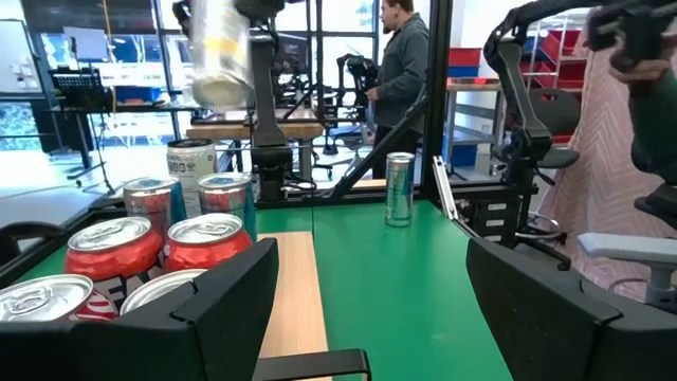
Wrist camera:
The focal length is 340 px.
* **pixel (212, 234) depth estimate:** 0.26m
* **pixel (351, 19) depth estimate:** 3.88m
* **pixel (595, 178) depth estimate:** 2.31m
* **pixel (596, 118) depth estimate:** 2.28m
* **pixel (471, 175) depth estimate:** 4.31m
* **pixel (371, 312) depth estimate:** 0.43m
* **depth at pixel (562, 330):** 0.07m
* **pixel (471, 175)–pixel (212, 234) distance:** 4.41m
